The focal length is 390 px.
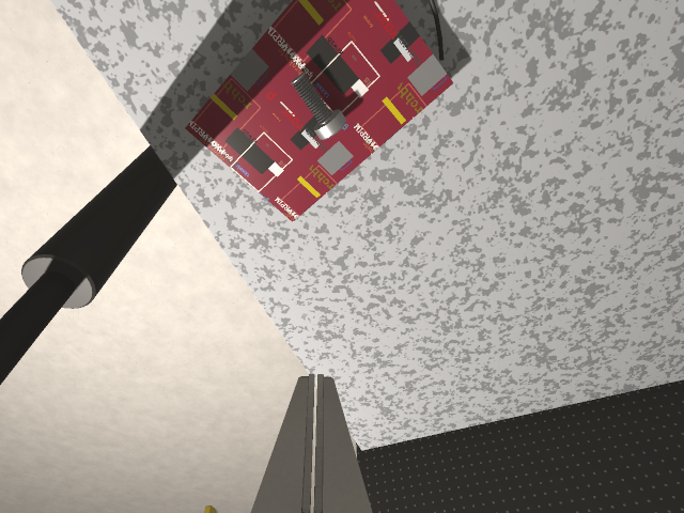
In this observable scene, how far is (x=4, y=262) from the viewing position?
4.123ft

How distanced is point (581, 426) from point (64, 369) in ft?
5.845

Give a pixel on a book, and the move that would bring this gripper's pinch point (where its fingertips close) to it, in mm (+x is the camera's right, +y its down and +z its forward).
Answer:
(347, 76), offset (13, -206, 242)

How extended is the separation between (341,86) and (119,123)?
35.34 inches

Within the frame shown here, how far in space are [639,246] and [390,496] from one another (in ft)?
1.802

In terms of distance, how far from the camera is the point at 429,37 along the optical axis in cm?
36.8

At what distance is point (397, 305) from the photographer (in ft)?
1.831

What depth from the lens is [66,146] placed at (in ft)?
3.434

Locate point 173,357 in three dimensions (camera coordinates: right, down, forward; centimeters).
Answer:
(-67.0, 40.0, 154.2)

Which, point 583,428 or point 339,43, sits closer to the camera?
point 339,43

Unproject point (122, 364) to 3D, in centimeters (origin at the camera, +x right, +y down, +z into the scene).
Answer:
(-88.9, 43.7, 156.0)

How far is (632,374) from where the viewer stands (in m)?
0.659

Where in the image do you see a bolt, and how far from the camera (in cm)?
[319,108], 35.6 cm

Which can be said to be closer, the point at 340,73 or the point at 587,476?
the point at 340,73

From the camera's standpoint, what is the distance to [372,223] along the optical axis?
1.578 ft

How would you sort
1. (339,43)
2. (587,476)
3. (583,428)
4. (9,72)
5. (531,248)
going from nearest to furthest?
(339,43), (531,248), (587,476), (583,428), (9,72)

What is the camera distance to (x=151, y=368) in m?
1.575

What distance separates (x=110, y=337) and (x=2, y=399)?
0.711 meters

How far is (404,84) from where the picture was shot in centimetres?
36.8
